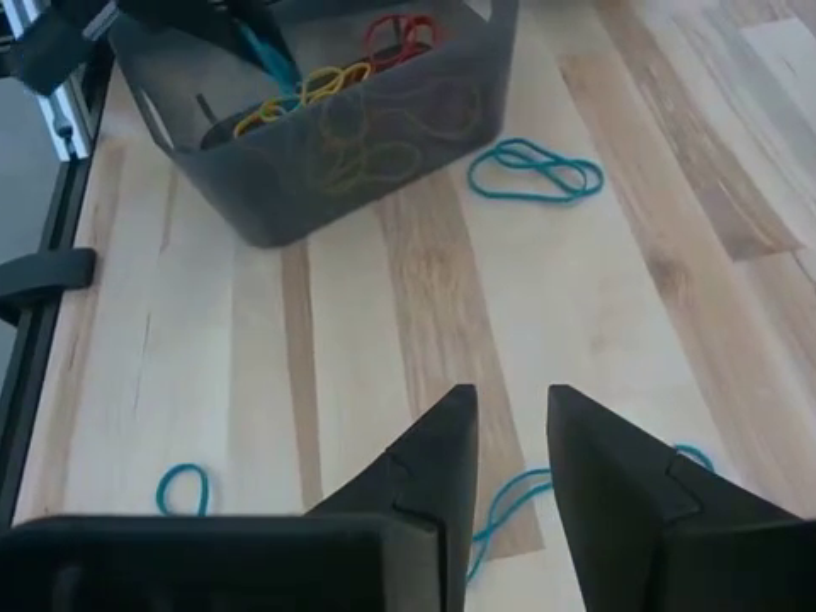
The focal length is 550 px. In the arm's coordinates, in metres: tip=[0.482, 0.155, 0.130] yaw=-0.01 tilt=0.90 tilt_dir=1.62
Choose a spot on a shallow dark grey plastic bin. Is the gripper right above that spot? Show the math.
Shallow dark grey plastic bin: at (313, 164)
Spot straight below the gripper: (511, 528)
Offset right in the image ≈ -0.094 m
Offset up in the image ≈ 0.170 m
Image right, in the arm's axes = (cos(yaw), sin(yaw)) = (cos(-0.01), sin(-0.01)) = (1.000, -0.010)
Image up, in the arm's axes = (-sin(yaw), cos(yaw)) = (0.010, 1.000)
Move = offset right · image right + offset up · image up = -0.094 · (1.000, -0.010) + 0.170 · (0.010, 1.000) = (-0.092, 0.171) m
New position = tip + move = (0.482, 0.155) + (-0.092, 0.171) = (0.390, 0.326) m
Length of the move = √((-0.092)² + 0.171²) = 0.194 m
Lined up (within 0.02 m)? 0.194 ≥ 0.02, so no
